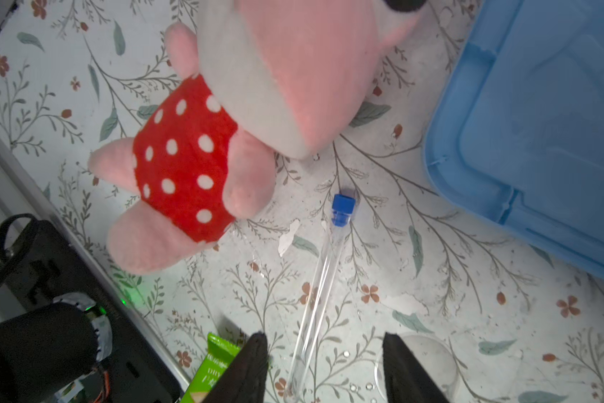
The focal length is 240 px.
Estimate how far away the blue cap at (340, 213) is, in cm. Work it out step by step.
Physical size ≈ 2.1 cm
Edges: (337, 226), (346, 196)
Apparent size = √((346 - 337)² + (226 - 196)²) = 31 px
Depth = focal length × physical size / apparent size = 240 × 2.1 / 31 = 16.3 cm
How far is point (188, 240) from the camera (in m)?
0.137
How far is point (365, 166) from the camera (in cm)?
17.7
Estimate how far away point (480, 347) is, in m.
0.173
